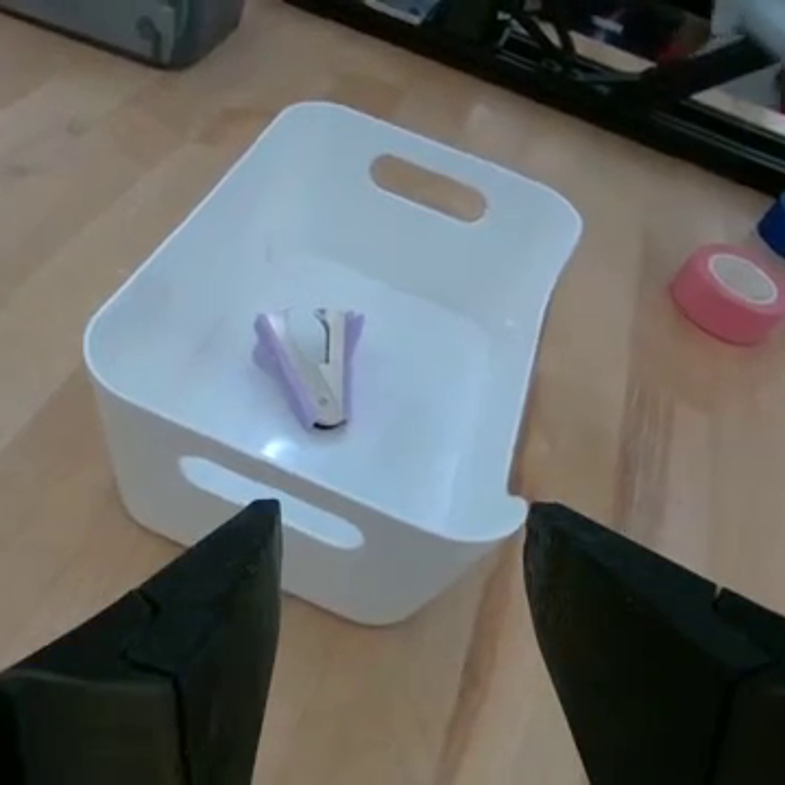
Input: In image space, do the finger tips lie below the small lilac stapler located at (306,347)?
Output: Yep.
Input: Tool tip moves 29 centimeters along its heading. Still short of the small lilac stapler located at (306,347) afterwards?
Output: Nope.
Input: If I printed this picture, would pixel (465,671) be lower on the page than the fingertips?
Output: Yep.
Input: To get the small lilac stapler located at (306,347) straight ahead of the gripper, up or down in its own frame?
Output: Down.
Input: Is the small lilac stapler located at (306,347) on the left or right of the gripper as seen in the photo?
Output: Left.
